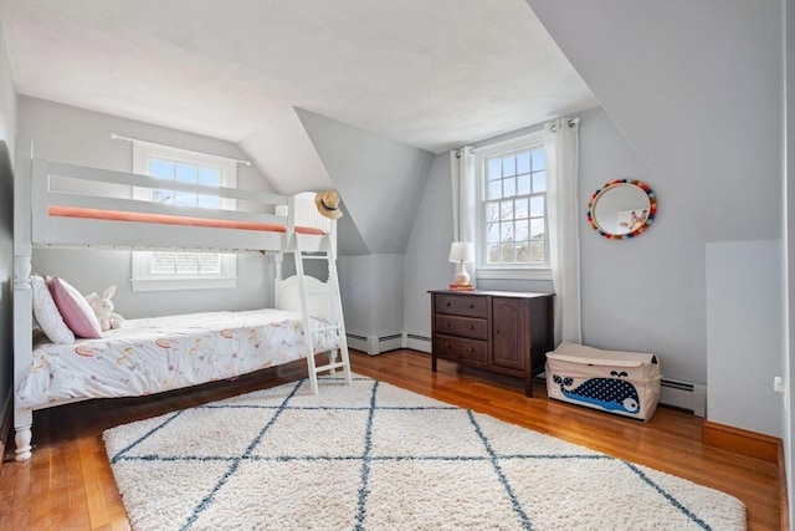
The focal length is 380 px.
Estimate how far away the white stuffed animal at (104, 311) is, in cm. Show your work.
Endpoints: (94, 292), (108, 330)
True size ≈ 31.1 cm
Size in pixels = √((108 − 94)² + (330 − 292)²) = 40 px
Depth = focal length × true size ÷ size in pixels = 380 × 31.1 ÷ 40 = 295.4 cm
